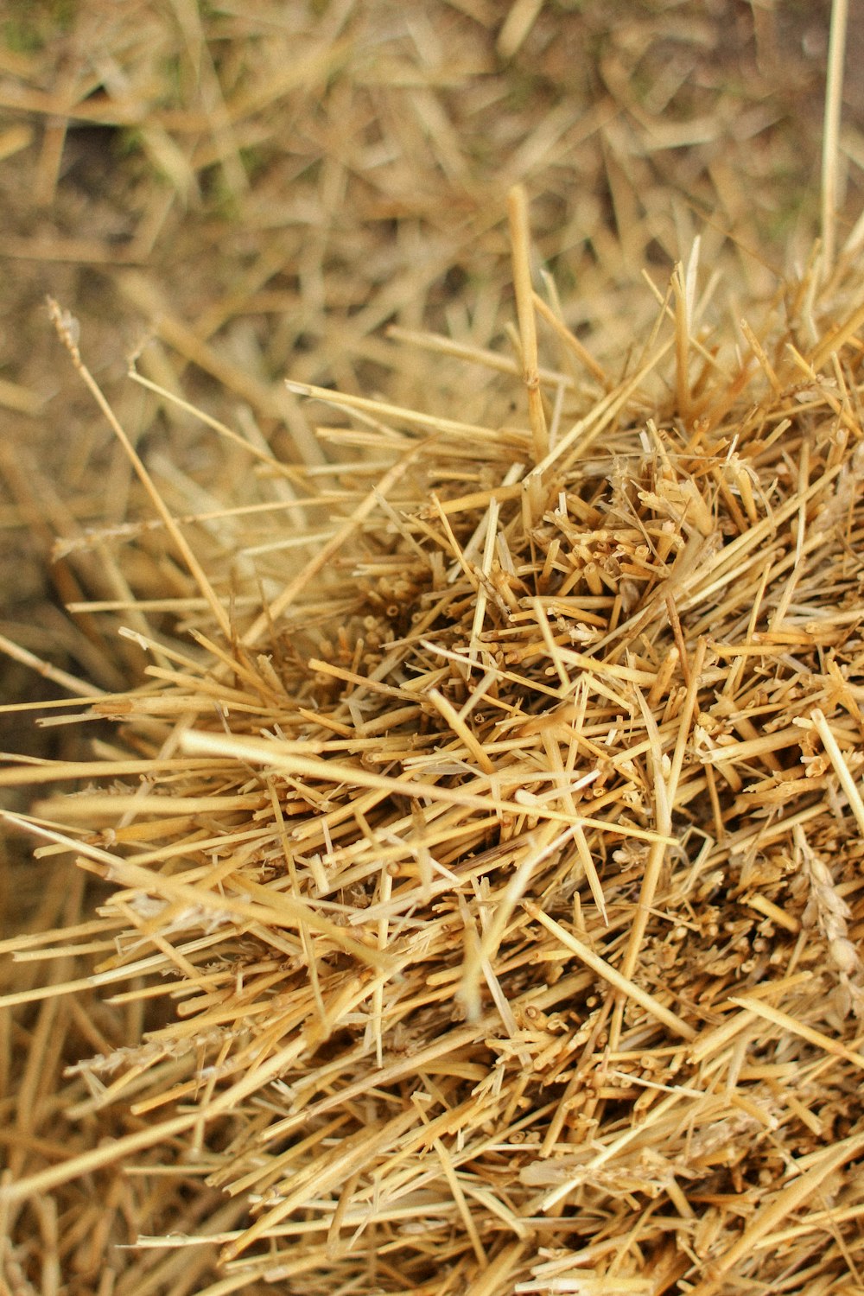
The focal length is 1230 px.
How far is the bent straw piece at 527,316 from where the picture was taken? Answer in millimeters.
Answer: The bent straw piece at 527,316 is at a depth of 337 mm.
Tell me the distance between point 665,694 and the bent straw piece at 527,316. Answer in millimeters.
Answer: A string stretched from point 665,694 to the bent straw piece at 527,316 would measure 117 mm.
how far apart point 749,882 and point 723,701
Answer in millimeters.
Answer: Between point 749,882 and point 723,701, the distance is 54 mm.
